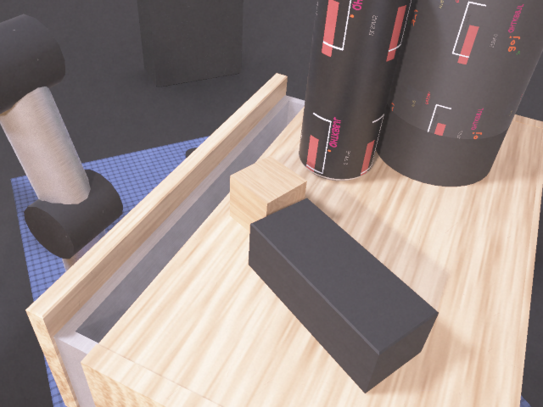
Please tell me the depth of the cube @ [263, 191] as seen from the camera. In inches, please. No need to be exact. Format: JSON -> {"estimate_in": 11}
Distance, the cube @ [263, 191] to the box @ [340, 292]? In inches, please. No need to be exact. Format: JSON -> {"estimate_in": 3}
From the camera, how far is the box @ [340, 292]? In inches, please. No need to be exact. Format: JSON -> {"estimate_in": 9}
How much distance separates the camera from point [116, 211]? In inches, please. No need to be exact. Format: JSON -> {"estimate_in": 24}
please estimate depth for point [66, 290]
In inches, please. No need to be exact. Format: JSON -> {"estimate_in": 11}
What's the distance to point [229, 275] from the camera position? In inches, please. No need to be exact. Format: JSON -> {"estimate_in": 11}
